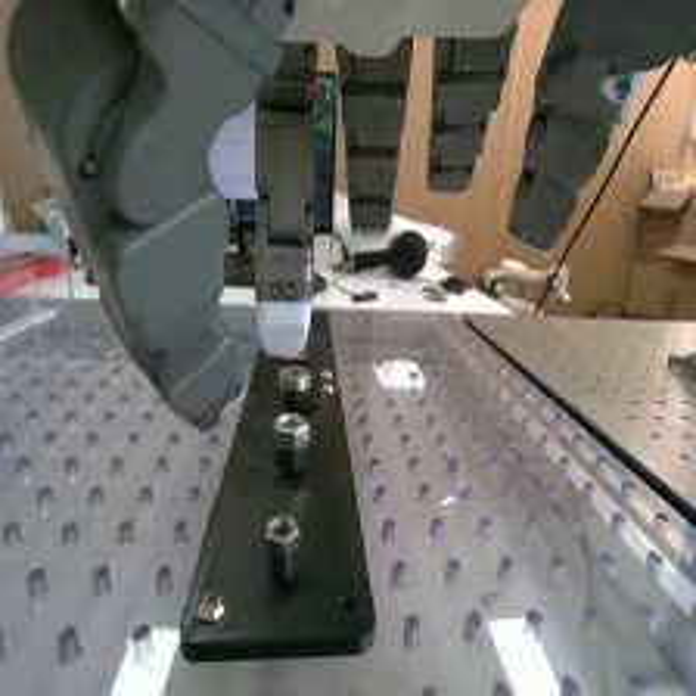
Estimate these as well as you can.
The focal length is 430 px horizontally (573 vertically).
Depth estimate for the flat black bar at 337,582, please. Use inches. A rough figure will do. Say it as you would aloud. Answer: Seven inches
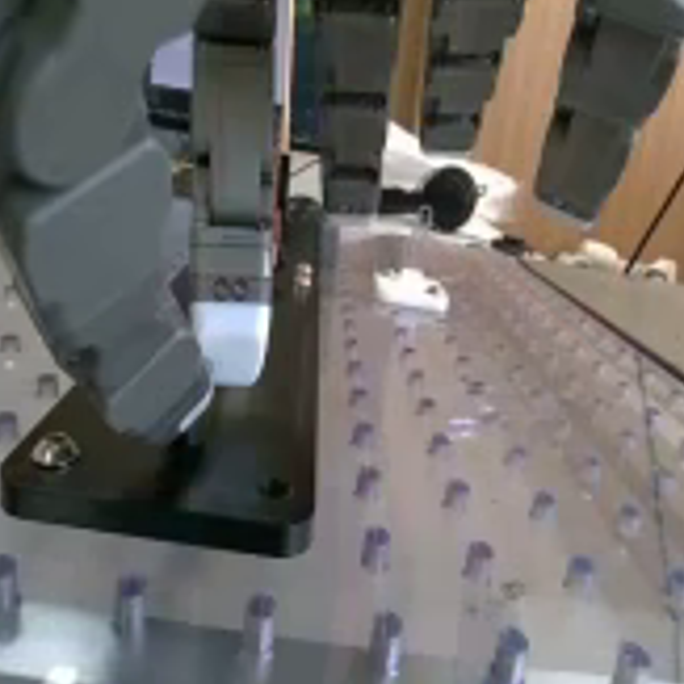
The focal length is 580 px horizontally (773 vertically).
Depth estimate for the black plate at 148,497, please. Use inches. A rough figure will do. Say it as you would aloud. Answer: Five inches
